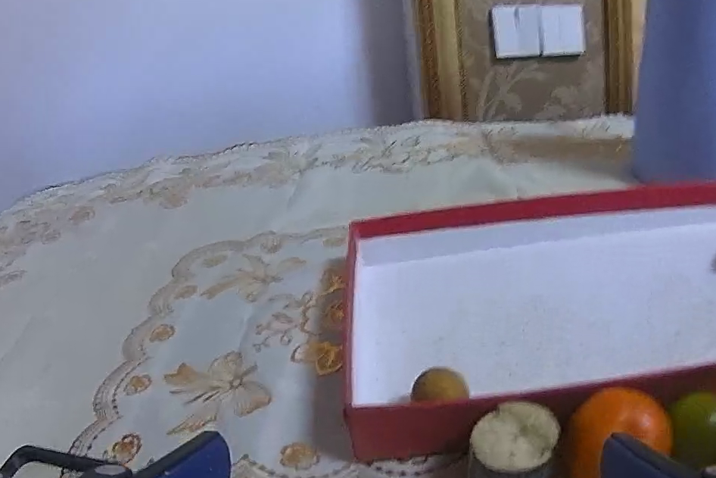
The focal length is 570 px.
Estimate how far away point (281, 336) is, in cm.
33.2
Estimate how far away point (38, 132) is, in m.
0.86
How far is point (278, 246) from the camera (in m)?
0.44
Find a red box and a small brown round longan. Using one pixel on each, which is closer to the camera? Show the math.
Red box: at (636, 256), depth ≈ 36.8 cm
Small brown round longan: at (439, 382), depth ≈ 24.7 cm
Comparison: 24.7 < 36.8
Answer: small brown round longan
